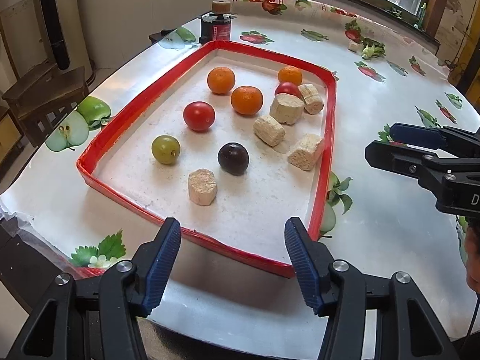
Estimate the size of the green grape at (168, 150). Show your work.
Physical size ≈ 2.6 cm
Edges: (153, 141), (178, 156)
Apparent size = √((178 − 153)² + (156 − 141)²) = 29 px
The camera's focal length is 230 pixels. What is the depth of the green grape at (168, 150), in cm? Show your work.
Distance = focal length × physical size / apparent size = 230 × 2.6 / 29 = 20.6 cm
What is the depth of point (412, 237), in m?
0.173
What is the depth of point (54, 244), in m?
0.138
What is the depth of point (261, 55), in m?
0.332
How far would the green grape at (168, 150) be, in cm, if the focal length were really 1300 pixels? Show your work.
Distance = focal length × physical size / apparent size = 1300 × 2.6 / 29 = 116.6 cm
